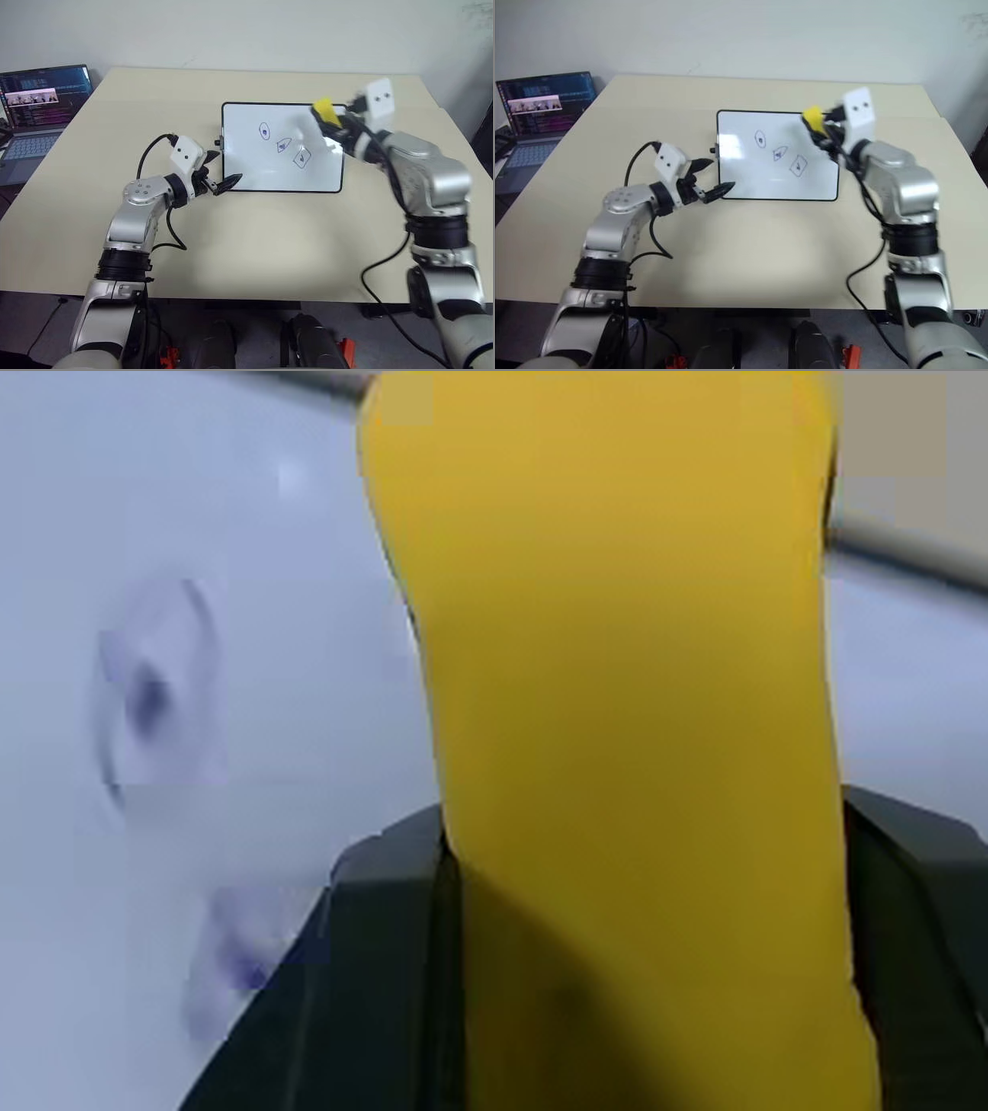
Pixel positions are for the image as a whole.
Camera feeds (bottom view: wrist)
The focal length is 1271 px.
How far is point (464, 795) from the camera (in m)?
0.085
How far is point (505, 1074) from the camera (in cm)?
8.5
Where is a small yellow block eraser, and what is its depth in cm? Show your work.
Pixel: (616, 779)
Edges: (445, 799), (838, 766)
Size in pixels = √((838 − 445)² + (799 − 766)²) = 394 px
Actual size ≈ 2.6 cm
Distance from the camera = focal length × actual size / size in pixels = 1271 × 2.6 / 394 = 8.4 cm
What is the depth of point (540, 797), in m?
0.083
